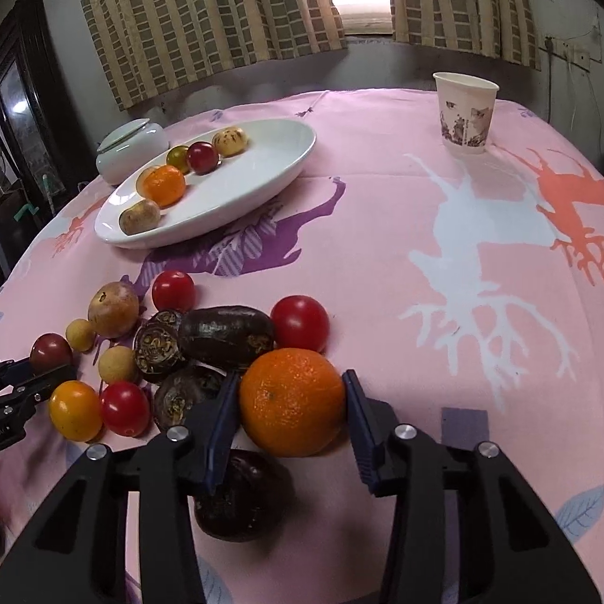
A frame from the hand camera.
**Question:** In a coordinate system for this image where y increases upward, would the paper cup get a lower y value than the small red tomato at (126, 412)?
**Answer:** No.

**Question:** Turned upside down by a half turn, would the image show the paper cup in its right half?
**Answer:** No.

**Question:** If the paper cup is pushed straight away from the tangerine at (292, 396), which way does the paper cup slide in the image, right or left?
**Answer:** Right.

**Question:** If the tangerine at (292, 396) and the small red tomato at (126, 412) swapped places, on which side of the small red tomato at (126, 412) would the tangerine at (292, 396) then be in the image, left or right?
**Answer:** Left.

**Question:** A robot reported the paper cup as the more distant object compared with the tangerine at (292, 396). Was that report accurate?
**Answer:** Yes.

